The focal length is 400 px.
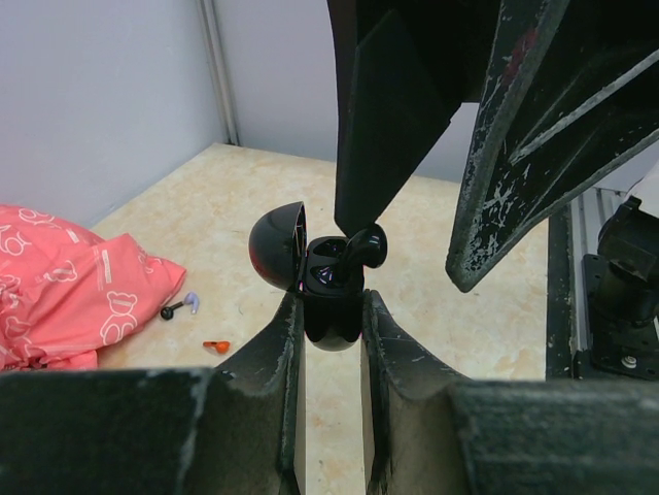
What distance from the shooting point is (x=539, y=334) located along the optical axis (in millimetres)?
472

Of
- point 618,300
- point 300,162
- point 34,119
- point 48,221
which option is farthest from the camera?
point 300,162

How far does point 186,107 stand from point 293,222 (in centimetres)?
80.0

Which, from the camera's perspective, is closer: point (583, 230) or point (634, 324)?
point (634, 324)

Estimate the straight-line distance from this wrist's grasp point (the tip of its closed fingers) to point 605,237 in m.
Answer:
0.398

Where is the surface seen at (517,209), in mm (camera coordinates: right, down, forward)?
(50, -11, 110)

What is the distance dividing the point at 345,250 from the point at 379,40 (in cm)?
6.9

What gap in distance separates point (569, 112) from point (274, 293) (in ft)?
1.533

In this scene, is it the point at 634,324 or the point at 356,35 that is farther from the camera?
the point at 634,324

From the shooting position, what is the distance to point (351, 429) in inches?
15.33

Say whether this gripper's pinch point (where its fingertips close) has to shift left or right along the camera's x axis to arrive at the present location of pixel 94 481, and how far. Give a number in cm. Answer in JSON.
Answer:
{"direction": "left", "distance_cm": 1.9}

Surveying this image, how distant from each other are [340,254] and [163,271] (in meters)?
0.451

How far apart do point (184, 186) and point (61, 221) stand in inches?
10.36

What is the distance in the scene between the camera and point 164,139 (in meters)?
0.791

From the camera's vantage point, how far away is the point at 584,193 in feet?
2.289

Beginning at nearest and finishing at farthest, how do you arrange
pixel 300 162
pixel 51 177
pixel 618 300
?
pixel 618 300 → pixel 51 177 → pixel 300 162

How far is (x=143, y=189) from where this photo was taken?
0.769 metres

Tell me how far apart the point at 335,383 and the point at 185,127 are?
647 mm

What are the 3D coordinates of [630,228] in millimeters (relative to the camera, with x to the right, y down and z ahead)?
(301, -20, 404)

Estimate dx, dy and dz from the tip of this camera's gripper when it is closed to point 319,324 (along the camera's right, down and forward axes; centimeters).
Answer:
(-0.6, 0.5, -2.3)

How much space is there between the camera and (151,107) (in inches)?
29.29

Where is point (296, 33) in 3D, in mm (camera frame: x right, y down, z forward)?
(-73, -406, 757)

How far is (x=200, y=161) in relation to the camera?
2.785 ft

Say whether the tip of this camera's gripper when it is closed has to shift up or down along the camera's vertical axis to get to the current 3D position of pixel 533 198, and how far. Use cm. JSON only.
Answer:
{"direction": "up", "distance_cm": 3.3}

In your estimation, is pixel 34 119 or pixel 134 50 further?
pixel 134 50

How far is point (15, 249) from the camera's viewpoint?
480 millimetres

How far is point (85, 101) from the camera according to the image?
624mm
